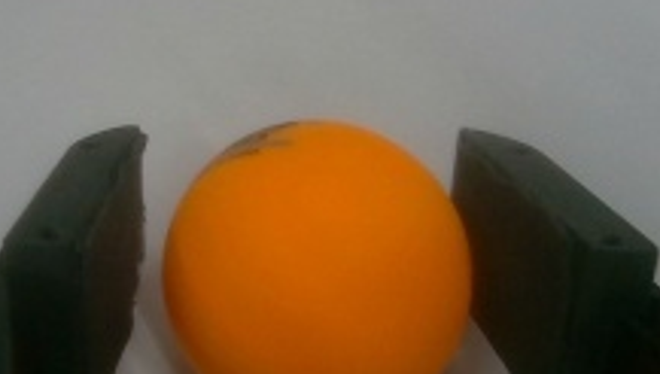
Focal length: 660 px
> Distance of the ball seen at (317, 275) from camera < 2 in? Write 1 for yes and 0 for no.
0
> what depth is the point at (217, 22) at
5.5 in
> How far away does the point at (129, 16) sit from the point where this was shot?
5.5 in
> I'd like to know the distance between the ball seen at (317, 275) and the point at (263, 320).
0.5 in
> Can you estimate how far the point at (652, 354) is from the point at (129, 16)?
4.5 in
